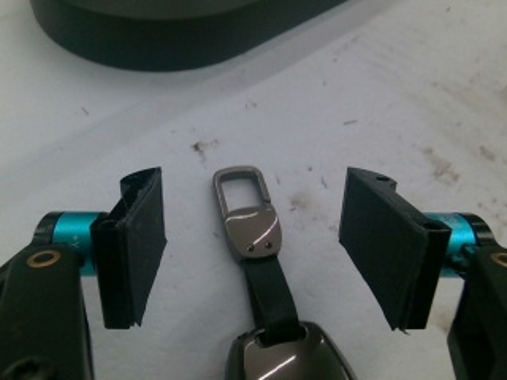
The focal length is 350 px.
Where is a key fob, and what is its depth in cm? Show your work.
Location: (308, 358)
Opposite edges: (230, 350), (338, 350)
Span in the image = 338 − 230 = 108 px
Physical span ≈ 3.2 cm
Depth = focal length × physical span ÷ span in the image = 350 × 3.2 ÷ 108 = 10.4 cm
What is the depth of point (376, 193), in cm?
8.7
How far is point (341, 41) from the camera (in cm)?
21.9
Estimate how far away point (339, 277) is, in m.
0.131
